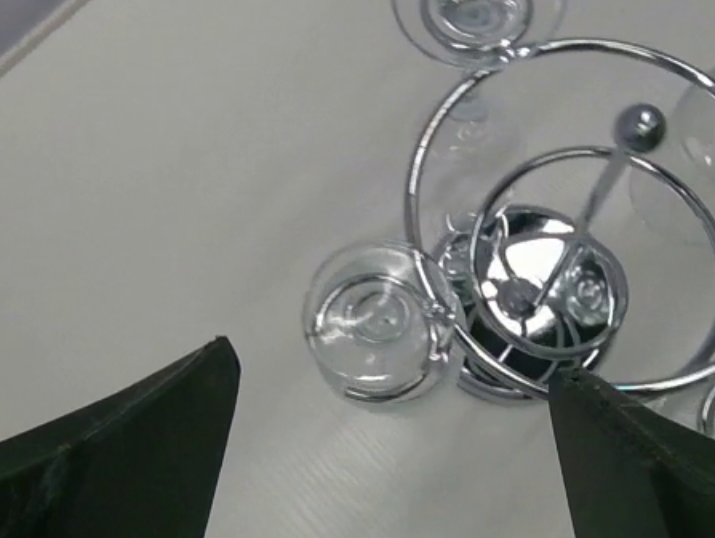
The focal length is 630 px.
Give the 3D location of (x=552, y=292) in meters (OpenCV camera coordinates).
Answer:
(0.144, 0.017, 0.451)

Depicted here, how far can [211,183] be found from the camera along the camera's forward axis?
522 mm

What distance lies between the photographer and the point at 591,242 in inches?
17.98

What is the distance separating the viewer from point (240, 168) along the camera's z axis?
521 mm

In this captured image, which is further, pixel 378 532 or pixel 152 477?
pixel 378 532

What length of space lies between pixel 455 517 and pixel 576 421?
0.330 m

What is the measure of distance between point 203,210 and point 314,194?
90 millimetres

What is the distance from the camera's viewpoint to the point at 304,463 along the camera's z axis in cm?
45.0

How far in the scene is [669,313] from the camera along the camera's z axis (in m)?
0.439

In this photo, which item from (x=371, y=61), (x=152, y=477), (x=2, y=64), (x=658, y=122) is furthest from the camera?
(x=2, y=64)

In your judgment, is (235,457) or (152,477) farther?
(235,457)

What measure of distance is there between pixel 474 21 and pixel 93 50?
428 millimetres

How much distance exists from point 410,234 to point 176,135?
1.161 feet

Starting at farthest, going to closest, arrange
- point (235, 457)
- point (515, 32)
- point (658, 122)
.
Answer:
point (235, 457) > point (515, 32) > point (658, 122)

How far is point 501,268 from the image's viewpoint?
0.463 metres

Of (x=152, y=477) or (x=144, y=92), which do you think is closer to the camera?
(x=152, y=477)

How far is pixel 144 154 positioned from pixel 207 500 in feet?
1.460

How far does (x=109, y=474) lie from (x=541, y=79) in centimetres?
48.4

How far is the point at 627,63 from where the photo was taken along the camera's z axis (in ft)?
1.629

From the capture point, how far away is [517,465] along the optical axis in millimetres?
426

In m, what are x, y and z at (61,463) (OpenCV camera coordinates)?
(-0.041, 0.027, 0.089)

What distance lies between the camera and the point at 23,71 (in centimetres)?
57.9

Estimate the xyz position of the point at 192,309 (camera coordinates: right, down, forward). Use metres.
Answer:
(-0.126, 0.032, 0.494)
